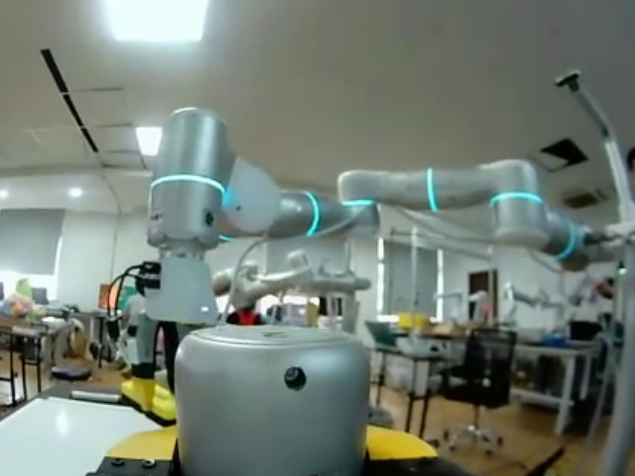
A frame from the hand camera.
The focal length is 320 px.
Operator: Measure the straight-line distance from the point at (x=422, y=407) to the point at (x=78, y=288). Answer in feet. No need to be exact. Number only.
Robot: 15
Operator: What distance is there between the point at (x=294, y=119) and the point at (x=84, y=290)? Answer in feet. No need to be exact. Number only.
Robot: 12
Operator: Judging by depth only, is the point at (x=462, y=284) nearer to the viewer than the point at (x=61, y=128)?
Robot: No.
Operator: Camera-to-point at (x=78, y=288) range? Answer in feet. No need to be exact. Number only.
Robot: 12
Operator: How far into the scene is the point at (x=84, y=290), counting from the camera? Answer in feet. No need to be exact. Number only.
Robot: 12
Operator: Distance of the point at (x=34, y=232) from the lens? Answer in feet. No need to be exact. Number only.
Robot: 11
